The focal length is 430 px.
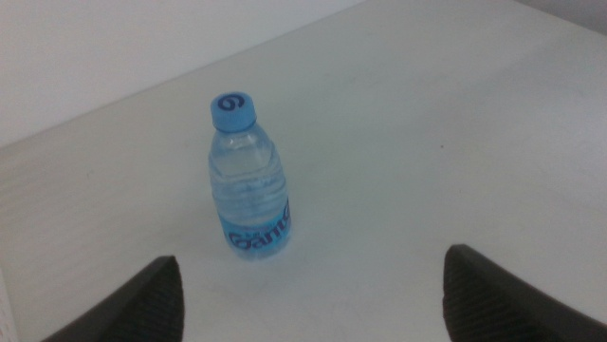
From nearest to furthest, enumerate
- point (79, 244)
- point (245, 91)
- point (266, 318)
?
point (266, 318)
point (79, 244)
point (245, 91)

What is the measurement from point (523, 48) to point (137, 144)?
0.570 m

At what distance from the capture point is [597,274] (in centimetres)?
36.8

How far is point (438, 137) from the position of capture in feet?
1.693

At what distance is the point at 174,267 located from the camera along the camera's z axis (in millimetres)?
109

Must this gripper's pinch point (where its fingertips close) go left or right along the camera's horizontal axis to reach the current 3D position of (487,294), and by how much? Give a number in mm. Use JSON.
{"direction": "right", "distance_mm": 36}

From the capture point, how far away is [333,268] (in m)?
0.395

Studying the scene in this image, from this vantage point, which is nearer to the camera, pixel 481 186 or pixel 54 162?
pixel 481 186

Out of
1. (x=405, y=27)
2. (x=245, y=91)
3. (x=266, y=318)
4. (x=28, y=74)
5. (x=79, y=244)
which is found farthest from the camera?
(x=405, y=27)

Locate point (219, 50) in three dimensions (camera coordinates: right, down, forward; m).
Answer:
(-0.127, -0.182, 0.653)

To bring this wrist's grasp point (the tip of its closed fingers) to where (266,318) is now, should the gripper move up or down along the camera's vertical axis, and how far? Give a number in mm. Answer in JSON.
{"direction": "down", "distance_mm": 93}

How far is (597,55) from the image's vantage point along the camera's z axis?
2.004ft

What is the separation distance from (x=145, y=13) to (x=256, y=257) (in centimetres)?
36.4

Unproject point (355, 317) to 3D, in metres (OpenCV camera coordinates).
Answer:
(0.043, 0.121, 0.357)

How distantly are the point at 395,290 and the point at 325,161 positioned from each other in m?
0.184

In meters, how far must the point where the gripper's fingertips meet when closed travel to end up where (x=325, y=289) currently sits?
0.270

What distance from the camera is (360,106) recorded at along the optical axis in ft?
1.896

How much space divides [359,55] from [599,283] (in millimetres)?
447

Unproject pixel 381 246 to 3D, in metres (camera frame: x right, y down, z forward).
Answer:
(0.075, 0.071, 0.408)

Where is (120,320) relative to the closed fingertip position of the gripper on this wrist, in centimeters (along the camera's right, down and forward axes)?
(-3.9, -0.2, -3.6)

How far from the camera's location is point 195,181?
498mm

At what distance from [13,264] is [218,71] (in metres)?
0.379

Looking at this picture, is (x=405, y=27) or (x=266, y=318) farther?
(x=405, y=27)

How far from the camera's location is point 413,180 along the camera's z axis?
0.467m

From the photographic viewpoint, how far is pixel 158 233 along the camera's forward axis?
0.446 metres

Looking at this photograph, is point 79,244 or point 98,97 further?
point 98,97

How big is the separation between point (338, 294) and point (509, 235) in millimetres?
173
